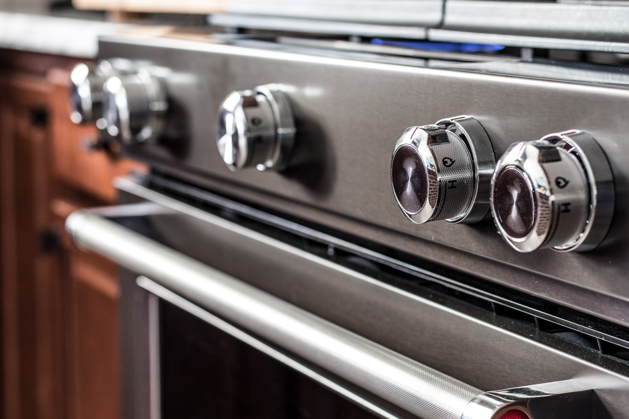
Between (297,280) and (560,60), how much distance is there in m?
0.20

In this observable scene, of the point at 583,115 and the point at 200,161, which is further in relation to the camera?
the point at 200,161

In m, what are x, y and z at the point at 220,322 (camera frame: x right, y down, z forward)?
(-0.07, 0.08, 0.69)

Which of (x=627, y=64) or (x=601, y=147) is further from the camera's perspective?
(x=627, y=64)

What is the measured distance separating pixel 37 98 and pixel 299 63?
0.90 m

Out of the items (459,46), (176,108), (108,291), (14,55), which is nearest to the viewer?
(459,46)

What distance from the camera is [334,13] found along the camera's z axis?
66 centimetres

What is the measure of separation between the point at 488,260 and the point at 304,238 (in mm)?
206

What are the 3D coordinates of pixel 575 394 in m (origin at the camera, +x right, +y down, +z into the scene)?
(0.10, 0.07, 0.39)

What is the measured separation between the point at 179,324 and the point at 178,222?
0.08 metres

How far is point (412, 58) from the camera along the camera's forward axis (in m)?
0.53

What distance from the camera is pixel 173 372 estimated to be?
0.80m

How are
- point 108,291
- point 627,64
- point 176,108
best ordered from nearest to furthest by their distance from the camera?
1. point 627,64
2. point 176,108
3. point 108,291

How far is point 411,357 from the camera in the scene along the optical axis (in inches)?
19.6

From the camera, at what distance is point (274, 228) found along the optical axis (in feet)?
2.18

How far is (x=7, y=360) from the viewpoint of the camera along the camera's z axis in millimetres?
1602

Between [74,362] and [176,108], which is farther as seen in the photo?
[74,362]

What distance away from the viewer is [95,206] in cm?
123

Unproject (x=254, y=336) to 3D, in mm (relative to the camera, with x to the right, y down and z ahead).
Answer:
(-40, 84, 655)

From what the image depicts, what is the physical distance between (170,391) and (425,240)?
0.39m

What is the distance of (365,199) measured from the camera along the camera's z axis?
0.52m

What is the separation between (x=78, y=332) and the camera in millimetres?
1209

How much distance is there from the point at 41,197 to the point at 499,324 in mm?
1074
